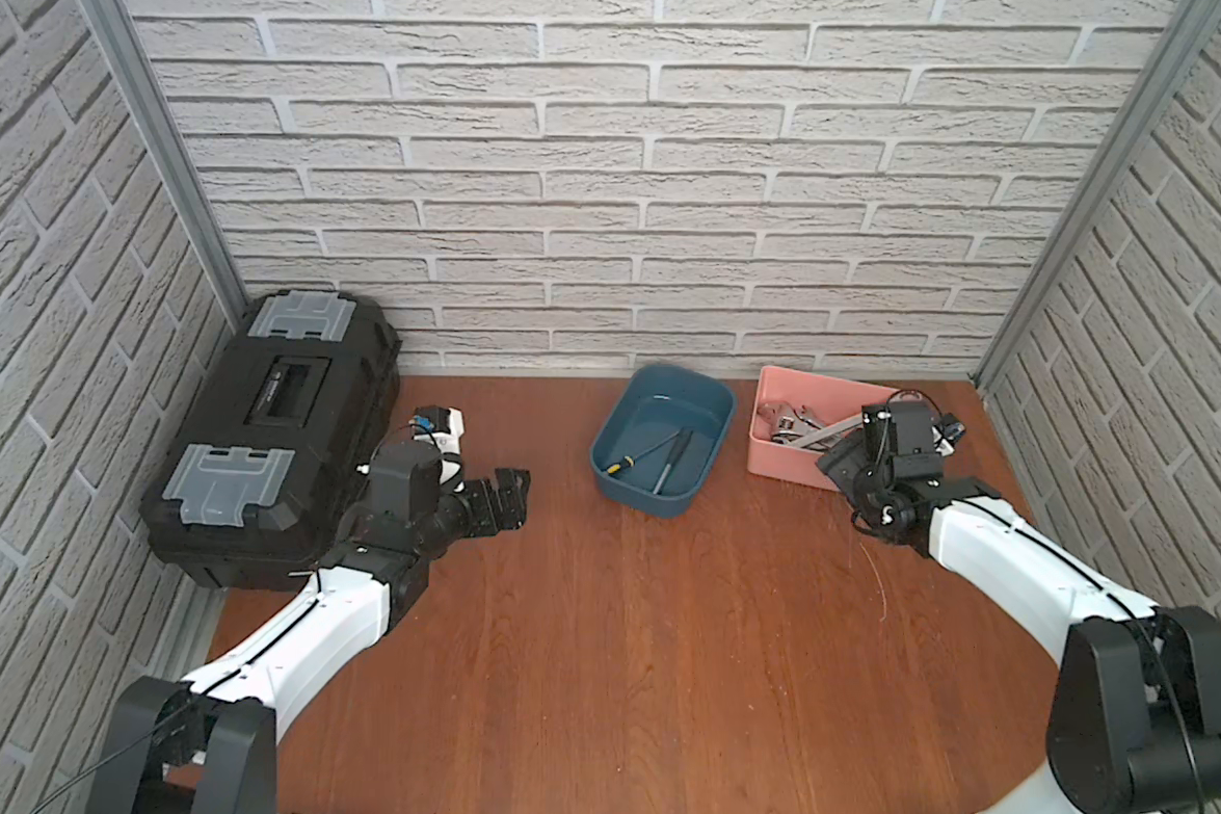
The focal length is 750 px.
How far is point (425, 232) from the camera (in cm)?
107.0
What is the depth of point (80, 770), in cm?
82.7
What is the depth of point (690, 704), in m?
0.90
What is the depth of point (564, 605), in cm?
97.1
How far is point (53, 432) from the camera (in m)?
0.76
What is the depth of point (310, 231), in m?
1.07
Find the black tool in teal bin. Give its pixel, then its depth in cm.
(673, 438), 114.3 cm
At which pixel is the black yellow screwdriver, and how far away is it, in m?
(622, 462), 1.105 m
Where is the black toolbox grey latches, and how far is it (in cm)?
(257, 483), 86.6 cm
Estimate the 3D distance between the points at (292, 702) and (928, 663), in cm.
75.2
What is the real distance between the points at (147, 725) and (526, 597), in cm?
56.9
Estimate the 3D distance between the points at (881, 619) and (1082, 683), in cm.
50.1
